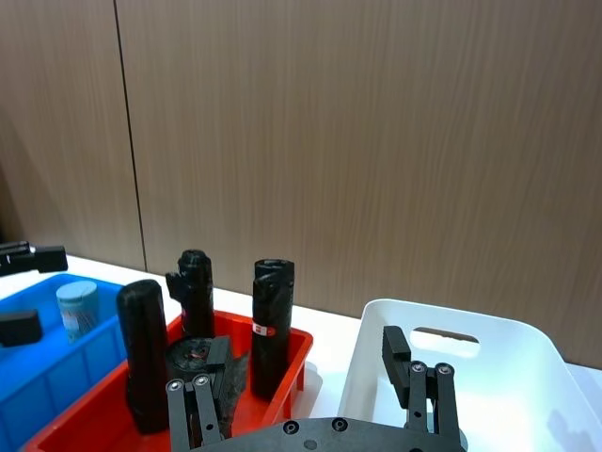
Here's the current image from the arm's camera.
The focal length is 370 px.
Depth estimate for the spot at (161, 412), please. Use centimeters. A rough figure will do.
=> The spot at (161, 412) sits about 38 cm away.
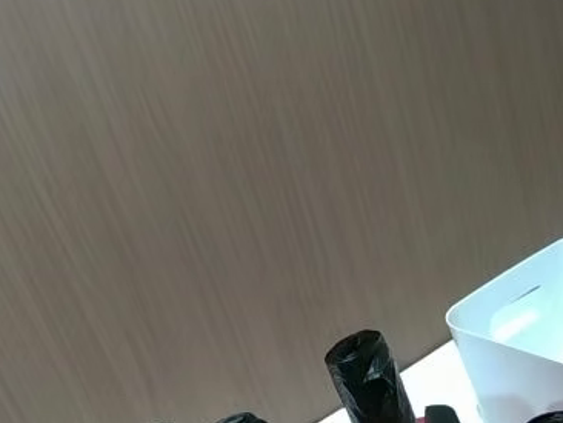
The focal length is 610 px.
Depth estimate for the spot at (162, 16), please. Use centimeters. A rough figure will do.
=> The spot at (162, 16) sits about 52 cm away.
